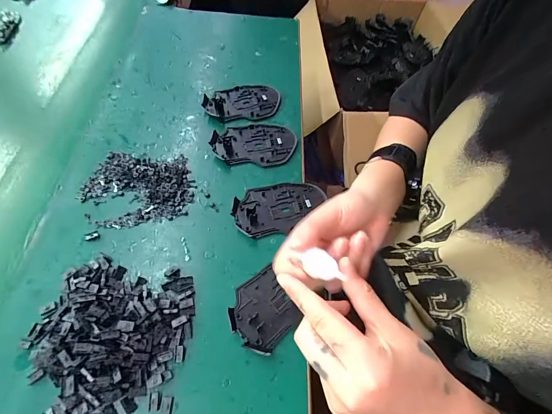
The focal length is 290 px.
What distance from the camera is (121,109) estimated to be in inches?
16.75

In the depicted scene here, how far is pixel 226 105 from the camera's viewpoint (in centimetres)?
43.9

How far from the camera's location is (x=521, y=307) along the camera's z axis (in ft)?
0.684

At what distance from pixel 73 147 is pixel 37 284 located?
18.3cm

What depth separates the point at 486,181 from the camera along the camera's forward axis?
23.0 centimetres

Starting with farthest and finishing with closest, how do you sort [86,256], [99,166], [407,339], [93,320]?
[99,166] → [86,256] → [93,320] → [407,339]

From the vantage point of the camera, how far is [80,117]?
419 mm

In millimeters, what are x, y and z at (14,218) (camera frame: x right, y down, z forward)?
(-296, 13, 333)

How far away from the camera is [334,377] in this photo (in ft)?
0.620

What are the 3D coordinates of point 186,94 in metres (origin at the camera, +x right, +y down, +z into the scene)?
(-0.137, -0.173, 0.454)

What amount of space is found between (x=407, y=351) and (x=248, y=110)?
36.4cm

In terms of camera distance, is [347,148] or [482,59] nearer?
[482,59]

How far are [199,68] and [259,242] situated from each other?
323 millimetres

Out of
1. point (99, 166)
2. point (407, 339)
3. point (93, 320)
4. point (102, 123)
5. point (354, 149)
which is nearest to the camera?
point (407, 339)

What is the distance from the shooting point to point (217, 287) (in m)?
0.308

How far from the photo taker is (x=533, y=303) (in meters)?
0.202

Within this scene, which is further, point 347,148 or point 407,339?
point 347,148

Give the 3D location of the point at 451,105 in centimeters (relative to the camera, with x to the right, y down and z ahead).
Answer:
(17.7, -10.2, 29.6)

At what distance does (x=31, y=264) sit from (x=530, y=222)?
0.434 m

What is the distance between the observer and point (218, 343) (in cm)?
28.1

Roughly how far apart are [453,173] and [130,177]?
34.8 cm

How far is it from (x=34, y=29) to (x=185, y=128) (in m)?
0.378

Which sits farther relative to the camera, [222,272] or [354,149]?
[354,149]
